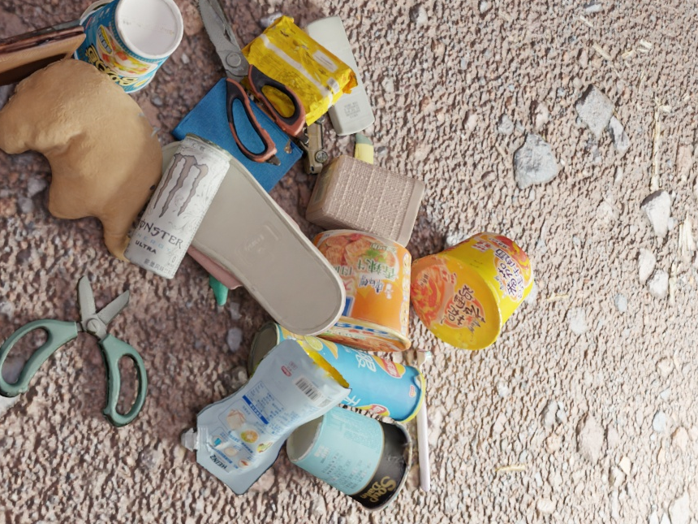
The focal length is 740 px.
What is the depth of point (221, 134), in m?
0.854
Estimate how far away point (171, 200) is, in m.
0.749
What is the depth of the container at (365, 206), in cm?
91.4
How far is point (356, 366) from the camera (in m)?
0.861
